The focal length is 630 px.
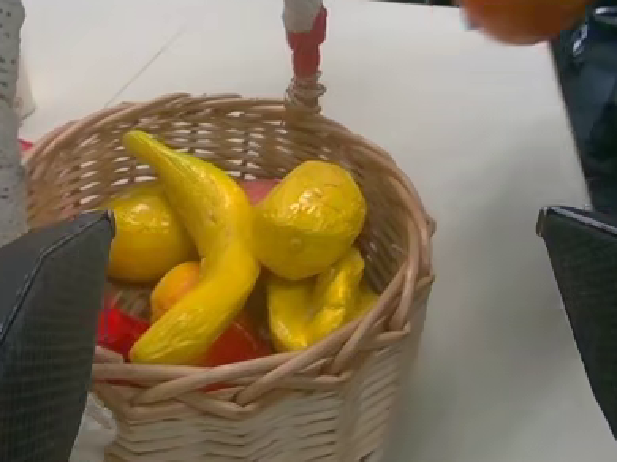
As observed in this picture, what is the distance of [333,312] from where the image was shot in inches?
9.98

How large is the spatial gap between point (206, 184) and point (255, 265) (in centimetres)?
5.5

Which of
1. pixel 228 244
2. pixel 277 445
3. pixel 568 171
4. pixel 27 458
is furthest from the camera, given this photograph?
pixel 568 171

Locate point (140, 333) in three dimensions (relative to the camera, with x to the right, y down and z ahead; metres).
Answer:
(-0.077, 0.047, 0.283)

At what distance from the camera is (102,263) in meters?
0.096

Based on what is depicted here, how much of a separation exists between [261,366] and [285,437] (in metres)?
0.030

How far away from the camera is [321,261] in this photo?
267mm

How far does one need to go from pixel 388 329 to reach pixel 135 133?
0.558ft

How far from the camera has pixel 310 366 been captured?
194mm

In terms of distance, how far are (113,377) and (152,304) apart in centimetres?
12.3

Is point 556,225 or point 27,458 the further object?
point 556,225

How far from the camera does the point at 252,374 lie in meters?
0.187

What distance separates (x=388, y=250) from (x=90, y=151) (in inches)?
6.05

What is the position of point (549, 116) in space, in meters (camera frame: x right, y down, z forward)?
(0.217, -0.104, 0.574)

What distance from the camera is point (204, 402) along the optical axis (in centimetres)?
18.5

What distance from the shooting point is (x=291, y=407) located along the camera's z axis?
0.195m

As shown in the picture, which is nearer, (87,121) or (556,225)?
(556,225)

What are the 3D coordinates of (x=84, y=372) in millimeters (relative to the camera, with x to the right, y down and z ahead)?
(-32, 20, 87)

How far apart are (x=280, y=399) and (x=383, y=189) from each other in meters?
0.143

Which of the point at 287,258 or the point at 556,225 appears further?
the point at 287,258

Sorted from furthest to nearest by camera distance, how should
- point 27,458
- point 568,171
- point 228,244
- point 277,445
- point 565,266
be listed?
point 568,171 > point 228,244 > point 277,445 > point 565,266 > point 27,458

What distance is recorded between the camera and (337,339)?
0.646ft

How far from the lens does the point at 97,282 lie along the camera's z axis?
9.3 centimetres
